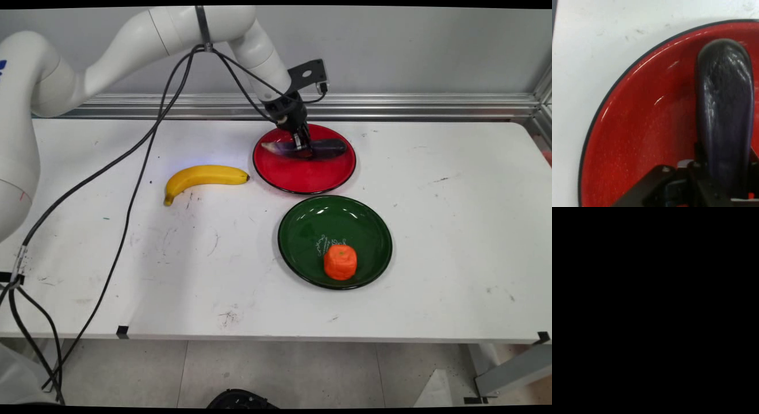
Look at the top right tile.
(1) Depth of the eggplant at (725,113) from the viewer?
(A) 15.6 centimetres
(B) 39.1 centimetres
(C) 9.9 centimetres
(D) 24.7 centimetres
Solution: (A)
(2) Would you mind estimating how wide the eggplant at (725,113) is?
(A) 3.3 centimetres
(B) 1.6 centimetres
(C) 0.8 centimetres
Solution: (A)
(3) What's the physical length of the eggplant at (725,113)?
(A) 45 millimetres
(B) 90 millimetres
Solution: (B)
